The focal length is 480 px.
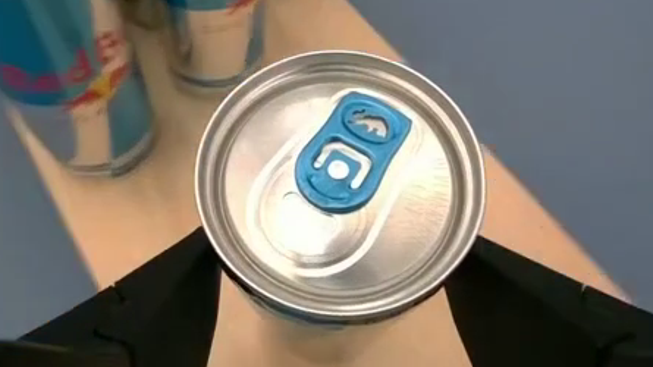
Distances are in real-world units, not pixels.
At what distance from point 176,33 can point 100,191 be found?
0.265 ft

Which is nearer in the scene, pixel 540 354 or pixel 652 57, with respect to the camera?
pixel 540 354

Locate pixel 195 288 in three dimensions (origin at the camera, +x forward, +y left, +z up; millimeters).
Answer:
(81, 23, -18)

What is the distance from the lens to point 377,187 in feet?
0.296

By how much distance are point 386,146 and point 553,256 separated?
0.541 ft

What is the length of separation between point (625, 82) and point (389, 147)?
0.935 ft

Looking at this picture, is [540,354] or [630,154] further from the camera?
[630,154]

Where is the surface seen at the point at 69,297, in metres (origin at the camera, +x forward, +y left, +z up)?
(0.215, 0.121, -0.053)

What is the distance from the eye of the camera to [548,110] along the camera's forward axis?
0.957 ft

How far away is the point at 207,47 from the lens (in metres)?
0.187

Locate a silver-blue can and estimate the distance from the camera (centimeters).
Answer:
(339, 184), 8.9 centimeters

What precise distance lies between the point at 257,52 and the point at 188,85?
0.115 feet

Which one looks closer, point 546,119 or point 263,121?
point 263,121

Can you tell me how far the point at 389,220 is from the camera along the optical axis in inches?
3.52

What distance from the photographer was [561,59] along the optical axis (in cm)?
31.2

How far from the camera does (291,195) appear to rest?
0.294 feet

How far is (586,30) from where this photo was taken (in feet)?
1.071

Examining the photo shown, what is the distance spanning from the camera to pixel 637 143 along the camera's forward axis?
11.45 inches
